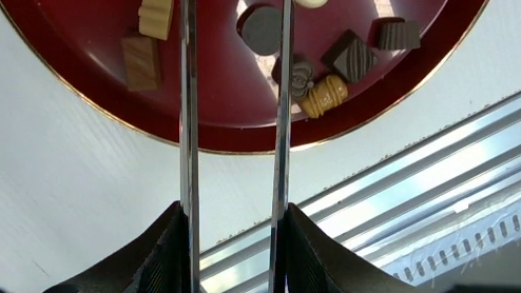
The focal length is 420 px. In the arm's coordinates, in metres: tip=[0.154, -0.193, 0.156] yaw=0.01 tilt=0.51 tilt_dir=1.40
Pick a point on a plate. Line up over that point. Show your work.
Plate: at (62, 1)
Going straight down, the gripper lands at: (213, 112)
Gap right in the image: about -0.087 m
Gap up in the image: about 0.070 m
Image right, in the arm's axes = (cos(yaw), sin(yaw)) = (cos(0.01), sin(0.01)) = (1.000, 0.010)
Image up, in the arm's axes = (-sin(yaw), cos(yaw)) = (-0.010, 1.000)
Move = gap right * image right + gap up * image up = -0.087 * (1.000, 0.010) + 0.070 * (-0.010, 1.000) = (-0.088, 0.069) m
Target = tip + move = (0.154, -0.193) + (-0.088, 0.069) = (0.066, -0.124) m
Distance to move = sqrt((-0.088)^2 + 0.069^2) = 0.112 m
Lined up before the move (within 0.02 m)? 0.112 >= 0.02, so no
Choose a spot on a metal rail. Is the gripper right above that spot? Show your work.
Metal rail: at (452, 169)
Going straight down, the gripper lands at: (213, 112)
Gap right in the image: about 0.187 m
Gap up in the image: about -0.051 m
Image right, in the arm's axes = (cos(yaw), sin(yaw)) = (cos(0.01), sin(0.01)) = (1.000, 0.010)
Image up, in the arm's axes = (-sin(yaw), cos(yaw)) = (-0.010, 1.000)
Move = gap right * image right + gap up * image up = 0.187 * (1.000, 0.010) + (-0.051) * (-0.010, 1.000) = (0.188, -0.049) m
Target = tip + move = (0.154, -0.193) + (0.188, -0.049) = (0.342, -0.242) m
Distance to move = sqrt(0.188^2 + (-0.049)^2) = 0.194 m
Lined up (within 0.02 m)? 0.194 >= 0.02, so no
